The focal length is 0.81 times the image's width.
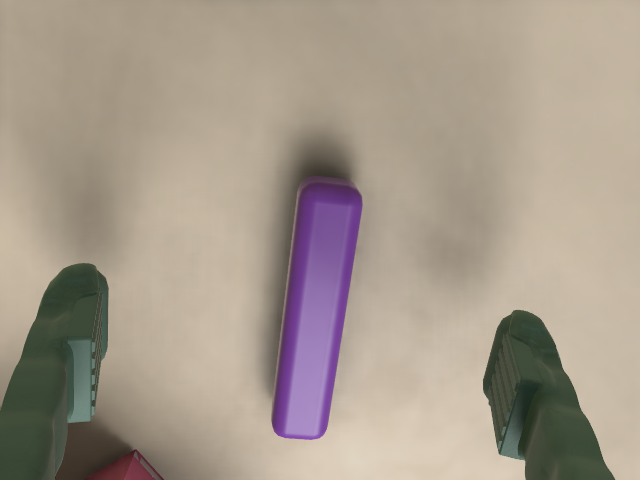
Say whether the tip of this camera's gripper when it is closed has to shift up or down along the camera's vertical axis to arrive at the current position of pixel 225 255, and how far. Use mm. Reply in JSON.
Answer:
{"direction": "up", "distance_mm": 24}

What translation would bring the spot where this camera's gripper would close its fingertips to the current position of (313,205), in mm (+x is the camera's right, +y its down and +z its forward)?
(3, -41, -5)

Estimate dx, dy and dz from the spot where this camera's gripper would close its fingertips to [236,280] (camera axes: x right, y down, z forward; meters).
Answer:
(-0.027, -0.015, 0.024)

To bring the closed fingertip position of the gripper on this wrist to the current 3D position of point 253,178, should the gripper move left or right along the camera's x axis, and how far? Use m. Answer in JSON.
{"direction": "left", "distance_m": 0.019}

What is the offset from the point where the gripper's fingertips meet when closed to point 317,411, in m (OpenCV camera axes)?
(0.004, 0.033, 0.019)

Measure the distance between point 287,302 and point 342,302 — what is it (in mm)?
19

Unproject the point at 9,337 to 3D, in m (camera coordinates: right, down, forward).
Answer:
(-0.119, 0.037, 0.200)

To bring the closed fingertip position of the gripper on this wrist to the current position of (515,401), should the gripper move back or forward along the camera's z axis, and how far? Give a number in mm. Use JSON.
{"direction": "back", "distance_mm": 33}

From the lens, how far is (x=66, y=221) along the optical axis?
0.188m

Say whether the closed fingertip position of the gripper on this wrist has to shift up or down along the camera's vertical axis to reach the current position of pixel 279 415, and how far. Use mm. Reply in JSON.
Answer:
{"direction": "down", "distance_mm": 35}

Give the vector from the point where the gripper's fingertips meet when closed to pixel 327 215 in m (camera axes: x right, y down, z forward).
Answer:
(0.007, -0.038, -0.004)

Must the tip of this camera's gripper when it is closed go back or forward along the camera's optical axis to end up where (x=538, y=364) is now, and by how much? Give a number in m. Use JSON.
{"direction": "back", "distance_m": 0.027}

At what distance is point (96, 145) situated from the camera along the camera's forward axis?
180mm

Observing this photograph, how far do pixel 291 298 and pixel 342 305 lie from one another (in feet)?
0.059

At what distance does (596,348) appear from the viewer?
218 mm

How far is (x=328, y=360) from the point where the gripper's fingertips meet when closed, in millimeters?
20

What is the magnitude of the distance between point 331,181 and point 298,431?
9.4 cm

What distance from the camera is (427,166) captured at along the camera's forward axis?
19.0cm

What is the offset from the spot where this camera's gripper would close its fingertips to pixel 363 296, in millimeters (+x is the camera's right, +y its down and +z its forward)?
(22, -8, 30)

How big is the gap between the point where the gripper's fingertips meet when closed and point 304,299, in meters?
0.011
